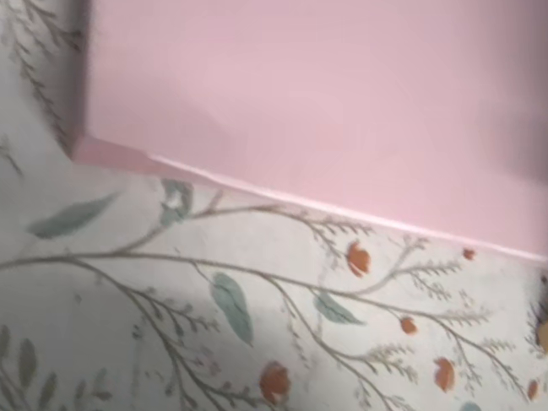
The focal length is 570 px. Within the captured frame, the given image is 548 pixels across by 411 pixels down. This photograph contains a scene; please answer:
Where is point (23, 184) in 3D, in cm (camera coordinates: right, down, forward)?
(-6.6, -0.5, 14.0)

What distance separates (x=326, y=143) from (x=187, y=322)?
0.230 ft

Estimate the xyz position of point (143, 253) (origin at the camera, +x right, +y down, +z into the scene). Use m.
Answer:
(-0.038, 0.013, 0.158)

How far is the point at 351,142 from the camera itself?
0.199 meters

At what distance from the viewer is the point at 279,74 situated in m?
0.181

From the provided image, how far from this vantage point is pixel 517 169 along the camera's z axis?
0.261 metres

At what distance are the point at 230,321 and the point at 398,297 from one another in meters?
0.072

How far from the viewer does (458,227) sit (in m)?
0.232

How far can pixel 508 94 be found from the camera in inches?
10.38

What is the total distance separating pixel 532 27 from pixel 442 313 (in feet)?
0.426

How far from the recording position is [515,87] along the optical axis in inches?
10.55

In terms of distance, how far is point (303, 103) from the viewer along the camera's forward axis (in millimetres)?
186

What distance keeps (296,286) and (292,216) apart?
0.85 inches

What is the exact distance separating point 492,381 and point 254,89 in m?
0.147

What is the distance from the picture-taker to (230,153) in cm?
16.5

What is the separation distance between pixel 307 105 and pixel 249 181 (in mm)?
33

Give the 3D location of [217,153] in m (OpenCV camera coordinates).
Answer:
(-0.017, -0.013, 0.162)

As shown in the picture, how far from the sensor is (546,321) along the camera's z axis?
0.847 ft
